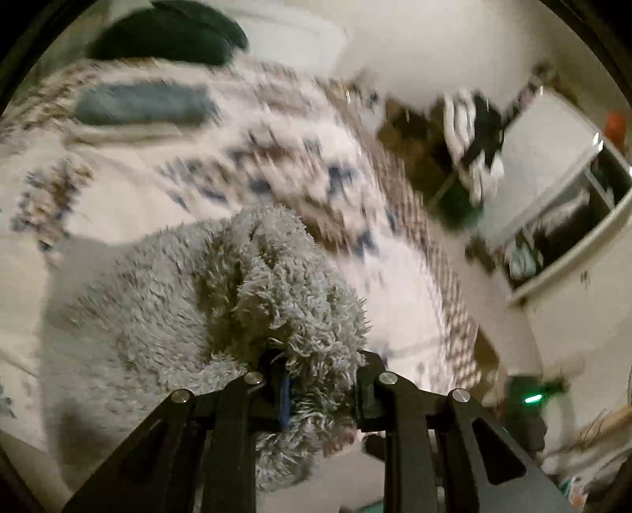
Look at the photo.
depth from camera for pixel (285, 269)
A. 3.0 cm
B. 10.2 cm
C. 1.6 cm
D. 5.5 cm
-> B
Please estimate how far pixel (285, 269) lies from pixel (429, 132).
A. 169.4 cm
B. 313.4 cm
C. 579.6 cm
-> A
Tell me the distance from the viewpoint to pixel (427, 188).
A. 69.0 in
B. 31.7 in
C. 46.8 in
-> A
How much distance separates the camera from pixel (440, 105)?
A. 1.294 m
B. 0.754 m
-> A
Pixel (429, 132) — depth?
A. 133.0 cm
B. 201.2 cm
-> A
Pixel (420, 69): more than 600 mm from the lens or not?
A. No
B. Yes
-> B
